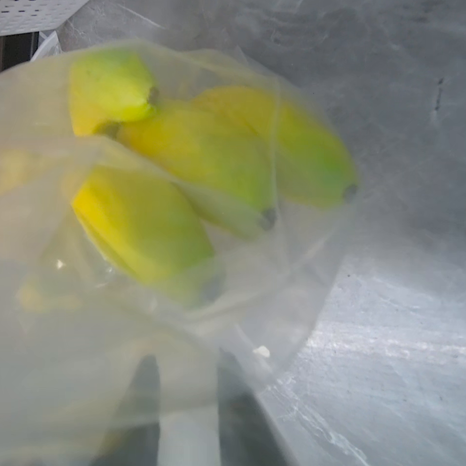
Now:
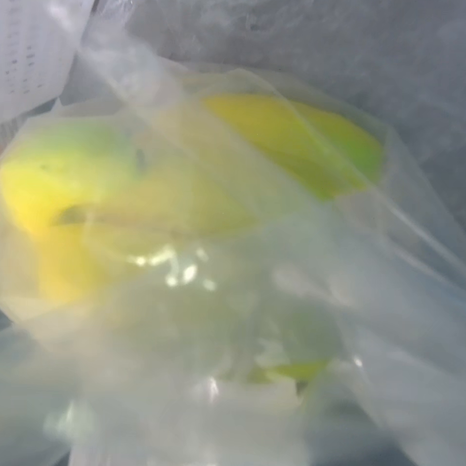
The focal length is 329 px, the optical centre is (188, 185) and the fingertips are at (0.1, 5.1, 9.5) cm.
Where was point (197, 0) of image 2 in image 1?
[235, 3]
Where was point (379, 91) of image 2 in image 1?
[348, 109]
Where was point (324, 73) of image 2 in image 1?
[317, 88]
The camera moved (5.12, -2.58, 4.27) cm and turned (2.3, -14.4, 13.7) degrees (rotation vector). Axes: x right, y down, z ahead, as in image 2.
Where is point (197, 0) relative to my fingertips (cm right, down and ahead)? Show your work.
Same point in image 1: (235, 3)
Lens distortion: small
Without the rotation = (235, 3) rotated by (-2.3, 14.4, -13.7) degrees = (276, -5)
Disparity in x = 276 − 197 = 79 px
Pixels from centre = 276 − 188 = 88 px
Depth = (focal length × move right − pixels from centre × move ahead) / disparity = (329 × 5.12 − 88 × 4.27) / 79 = (1684.48 − 375.76) / 79 = 1308.72 / 79 = 16.6 cm
Right of the camera ≈ 0.4 cm
Down from the camera ≈ -8.8 cm
Offset = (right, down, depth) − fingertips = (0.4, -8.8, 16.6) − (0.1, 5.1, 9.5) = (0.3, -13.9, 7.1) cm
Between the fingers? no
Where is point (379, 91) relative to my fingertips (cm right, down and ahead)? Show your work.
Same point in image 1: (348, 109)
Lens distortion: small
Without the rotation = (348, 109) rotated by (-2.3, 14.4, -13.7) degrees = (437, 59)
Disparity in x = 437 − 379 = 58 px
Pixels from centre = 437 − 188 = 249 px
Depth = (focal length × move right − pixels from centre × move ahead) / disparity = (329 × 5.12 − 249 × 4.27) / 58 = (1684.48 − 1063.23) / 58 = 621.25 / 58 = 10.7 cm
Right of the camera ≈ 6.2 cm
Down from the camera ≈ -2.9 cm
Offset = (right, down, depth) − fingertips = (6.2, -2.9, 10.7) − (0.1, 5.1, 9.5) = (6.1, -8.0, 1.2) cm
Between the fingers? no
